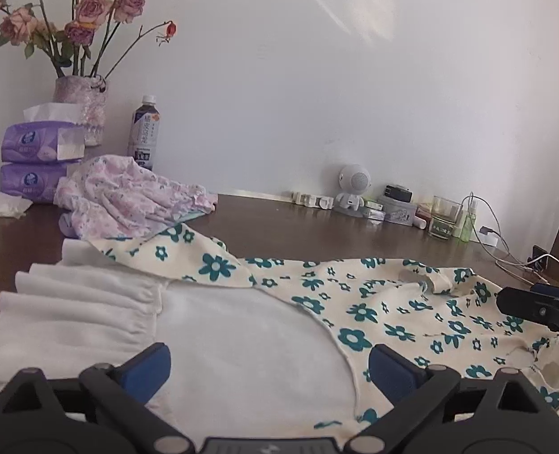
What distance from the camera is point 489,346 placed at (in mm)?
277

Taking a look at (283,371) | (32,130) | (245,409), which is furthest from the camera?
(32,130)

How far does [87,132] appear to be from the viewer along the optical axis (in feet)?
1.89

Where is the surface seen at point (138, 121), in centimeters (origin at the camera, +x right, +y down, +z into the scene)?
(-29.6, -23.1, 64.1)

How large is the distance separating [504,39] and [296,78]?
36.62 inches

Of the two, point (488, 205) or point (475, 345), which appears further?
point (488, 205)

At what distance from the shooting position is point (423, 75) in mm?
878

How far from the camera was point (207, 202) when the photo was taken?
23.07 inches

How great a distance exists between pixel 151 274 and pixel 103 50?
20.87 inches

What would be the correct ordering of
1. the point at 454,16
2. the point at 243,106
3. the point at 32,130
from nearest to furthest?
the point at 32,130, the point at 243,106, the point at 454,16

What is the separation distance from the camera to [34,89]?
588mm

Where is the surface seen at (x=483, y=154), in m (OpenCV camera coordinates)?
(0.735, -0.285, 1.027)

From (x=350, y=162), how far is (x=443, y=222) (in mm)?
300

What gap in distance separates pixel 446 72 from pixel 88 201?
3.447ft

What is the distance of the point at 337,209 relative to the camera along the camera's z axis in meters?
0.86

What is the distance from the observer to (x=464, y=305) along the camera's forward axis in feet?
1.21

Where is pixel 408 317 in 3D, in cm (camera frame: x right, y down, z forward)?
(13.4, 9.1, 31.7)

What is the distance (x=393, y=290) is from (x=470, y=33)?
108.0 centimetres

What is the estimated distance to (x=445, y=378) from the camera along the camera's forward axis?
3.24 inches

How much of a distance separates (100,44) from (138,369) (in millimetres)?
692

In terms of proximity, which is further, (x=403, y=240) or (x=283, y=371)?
(x=403, y=240)

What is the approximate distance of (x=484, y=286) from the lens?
0.40 meters

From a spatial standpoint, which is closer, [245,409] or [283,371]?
[245,409]
